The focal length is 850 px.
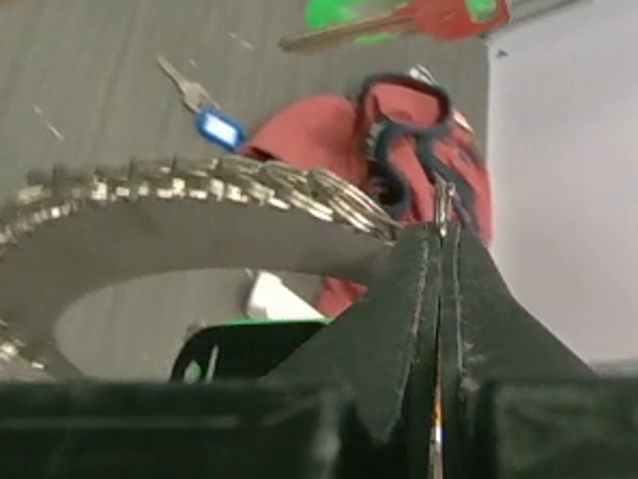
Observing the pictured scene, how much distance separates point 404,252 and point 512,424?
91 millimetres

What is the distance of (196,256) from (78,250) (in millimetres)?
22

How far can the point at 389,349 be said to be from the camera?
0.092m

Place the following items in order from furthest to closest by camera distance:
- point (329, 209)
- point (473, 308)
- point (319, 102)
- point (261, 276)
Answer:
point (319, 102)
point (261, 276)
point (329, 209)
point (473, 308)

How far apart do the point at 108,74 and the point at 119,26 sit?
0.128ft

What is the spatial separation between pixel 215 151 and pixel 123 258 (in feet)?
1.610

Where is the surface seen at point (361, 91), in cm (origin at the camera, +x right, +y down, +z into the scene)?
(3.9, -13.4, 76.1)

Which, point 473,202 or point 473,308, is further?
point 473,202

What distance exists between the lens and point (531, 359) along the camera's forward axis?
0.086 m

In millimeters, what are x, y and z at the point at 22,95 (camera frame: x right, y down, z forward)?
(-181, -90, 545)

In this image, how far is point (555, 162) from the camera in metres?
0.934

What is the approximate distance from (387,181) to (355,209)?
56.6 centimetres

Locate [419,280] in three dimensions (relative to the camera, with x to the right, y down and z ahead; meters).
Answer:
(0.014, 0.005, 0.115)

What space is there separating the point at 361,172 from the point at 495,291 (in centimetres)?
61.7

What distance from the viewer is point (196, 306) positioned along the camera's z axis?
0.615m

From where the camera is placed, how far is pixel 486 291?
109mm

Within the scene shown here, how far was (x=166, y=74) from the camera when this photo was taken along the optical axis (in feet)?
2.081

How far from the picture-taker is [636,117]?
0.878 m

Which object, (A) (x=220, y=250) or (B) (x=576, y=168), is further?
(B) (x=576, y=168)

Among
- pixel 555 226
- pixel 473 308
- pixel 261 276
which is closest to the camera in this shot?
pixel 473 308

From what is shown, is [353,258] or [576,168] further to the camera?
[576,168]

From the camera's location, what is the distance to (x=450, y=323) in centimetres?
9.9

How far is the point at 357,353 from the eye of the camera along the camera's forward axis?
0.299 feet
